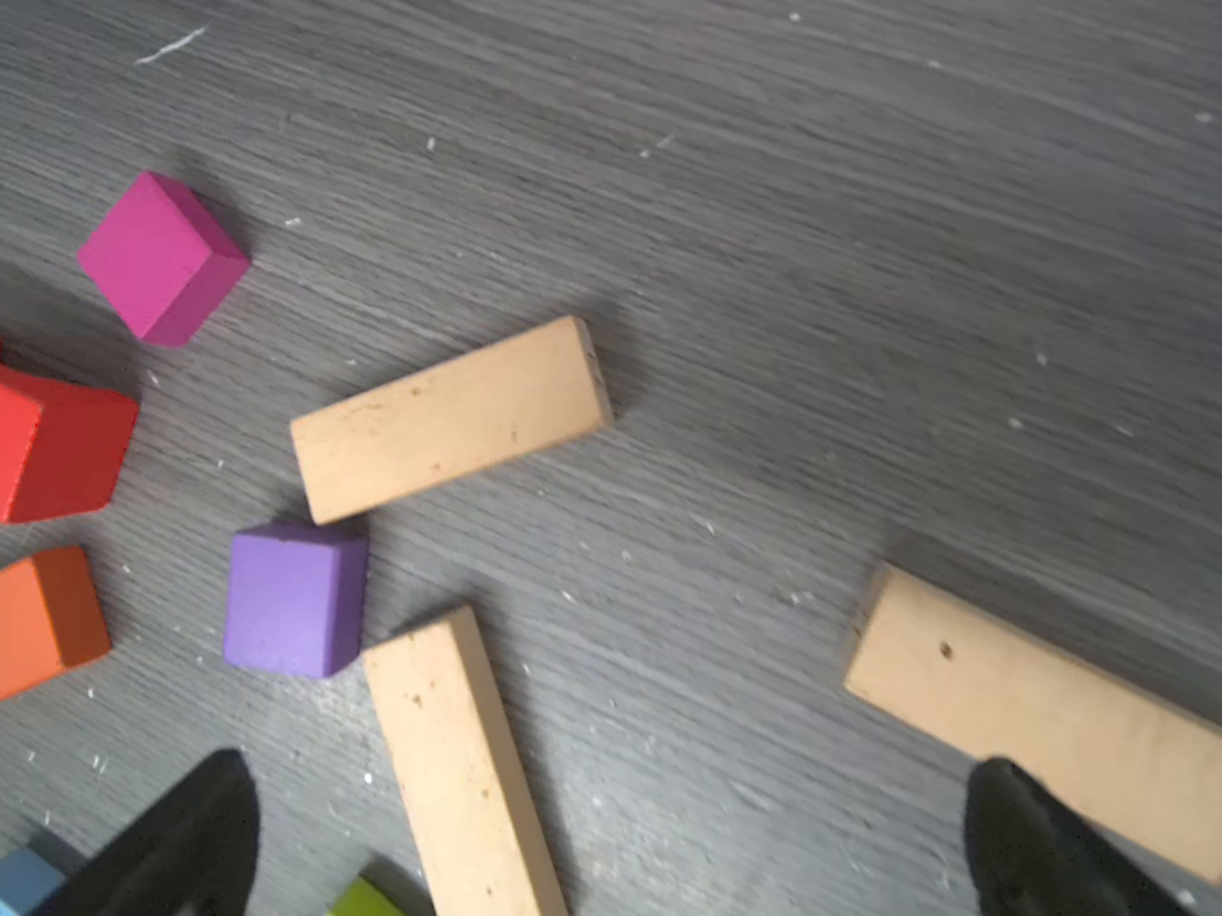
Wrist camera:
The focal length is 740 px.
Would pulling the purple cube located at (299, 568) to the right bring it closer to the centre of the photo?
yes
Turning the camera which way, right or left, would fail to move the magenta cube located at (160, 256) toward the centre of the frame?
right
